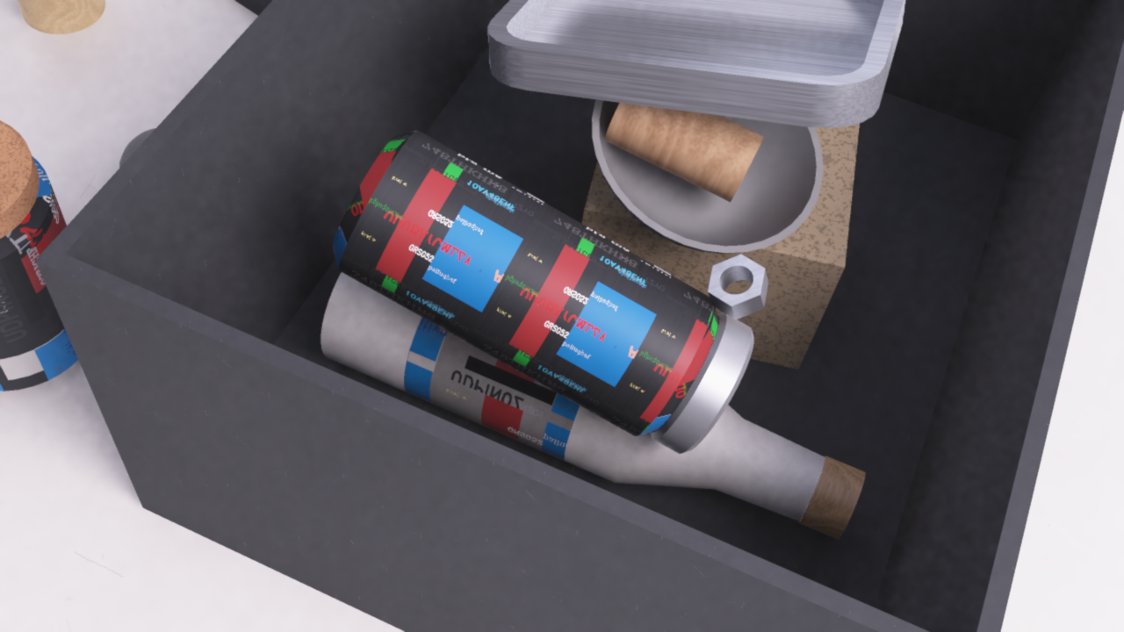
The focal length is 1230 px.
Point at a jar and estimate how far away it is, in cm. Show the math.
Location: (542, 292)
Edges: (359, 189), (729, 400)
Span in the image = √((729 - 359)² + (400 - 189)²) = 426 px
Physical span ≈ 15.2 cm
Distance from the camera = focal length · physical span / span in the image = 1230 · 15.2 / 426 = 43.9 cm
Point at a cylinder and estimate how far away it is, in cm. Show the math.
Location: (688, 145)
Edges: (618, 105), (747, 169)
Span in the image = √((747 - 618)² + (169 - 105)²) = 144 px
Physical span ≈ 5.6 cm
Distance from the camera = focal length · physical span / span in the image = 1230 · 5.6 / 144 = 47.8 cm
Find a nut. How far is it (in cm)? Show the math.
Location: (736, 273)
Edges: (710, 298), (765, 275)
Span in the image = √((765 - 710)² + (298 - 275)²) = 60 px
Physical span ≈ 2.1 cm
Distance from the camera = focal length · physical span / span in the image = 1230 · 2.1 / 60 = 43.0 cm
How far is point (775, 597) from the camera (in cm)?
33.8
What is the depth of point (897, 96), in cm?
69.0
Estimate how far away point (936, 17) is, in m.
0.642
